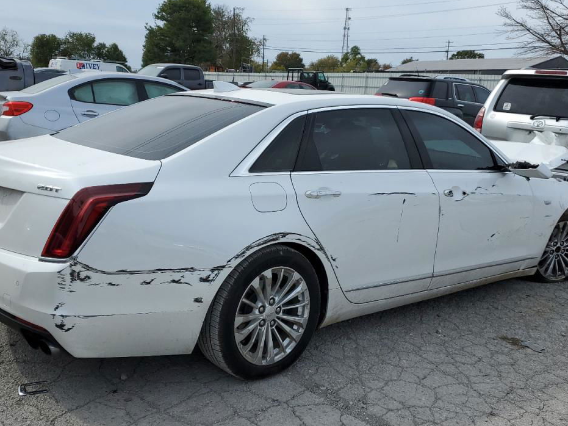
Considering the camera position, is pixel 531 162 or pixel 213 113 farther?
pixel 531 162

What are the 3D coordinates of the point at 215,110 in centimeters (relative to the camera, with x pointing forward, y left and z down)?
(371, 41, -61)

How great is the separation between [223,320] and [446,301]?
2436mm

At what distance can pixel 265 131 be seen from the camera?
11.3 ft

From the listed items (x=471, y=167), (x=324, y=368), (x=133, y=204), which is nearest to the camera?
(x=133, y=204)

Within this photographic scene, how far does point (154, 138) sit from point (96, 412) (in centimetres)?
147

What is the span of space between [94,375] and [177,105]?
5.68ft

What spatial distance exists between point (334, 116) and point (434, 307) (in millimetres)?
1808

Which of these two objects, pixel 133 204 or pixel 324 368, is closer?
pixel 133 204

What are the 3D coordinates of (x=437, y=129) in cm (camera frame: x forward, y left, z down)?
(439, -107, -58)

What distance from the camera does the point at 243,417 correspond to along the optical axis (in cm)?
306

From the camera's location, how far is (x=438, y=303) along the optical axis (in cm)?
488

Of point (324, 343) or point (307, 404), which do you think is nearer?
point (307, 404)

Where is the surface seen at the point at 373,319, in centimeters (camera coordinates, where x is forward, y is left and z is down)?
(445, -64, 76)

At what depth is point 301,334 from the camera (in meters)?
3.50

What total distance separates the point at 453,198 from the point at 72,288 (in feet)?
8.48

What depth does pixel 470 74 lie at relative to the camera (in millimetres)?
61509

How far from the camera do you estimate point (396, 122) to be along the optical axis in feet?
13.6

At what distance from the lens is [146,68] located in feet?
74.9

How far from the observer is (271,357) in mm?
3387

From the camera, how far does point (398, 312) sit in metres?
4.61

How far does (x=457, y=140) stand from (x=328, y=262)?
1.65 m

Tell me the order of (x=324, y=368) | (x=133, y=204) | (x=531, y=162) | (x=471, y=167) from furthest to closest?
(x=531, y=162)
(x=471, y=167)
(x=324, y=368)
(x=133, y=204)
